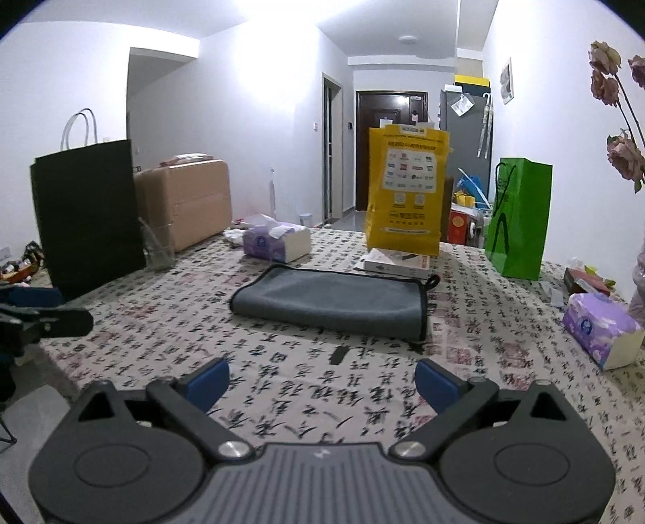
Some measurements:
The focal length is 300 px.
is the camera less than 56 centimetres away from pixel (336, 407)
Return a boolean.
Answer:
True
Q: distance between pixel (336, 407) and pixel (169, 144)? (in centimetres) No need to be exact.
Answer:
distance from pixel (336, 407) to pixel (169, 144) is roughly 414 centimetres
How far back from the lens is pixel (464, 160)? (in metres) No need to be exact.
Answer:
The distance between the lens and pixel (464, 160) is 2.63 metres.
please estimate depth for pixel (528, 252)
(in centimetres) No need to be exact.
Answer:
Seen from the camera, pixel (528, 252) lies at a depth of 54 centimetres.
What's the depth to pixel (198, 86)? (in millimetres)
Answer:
The estimated depth of pixel (198, 86) from the camera is 2786 millimetres.
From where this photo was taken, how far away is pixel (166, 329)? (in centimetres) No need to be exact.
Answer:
The distance from the camera to pixel (166, 329) is 41 centimetres.
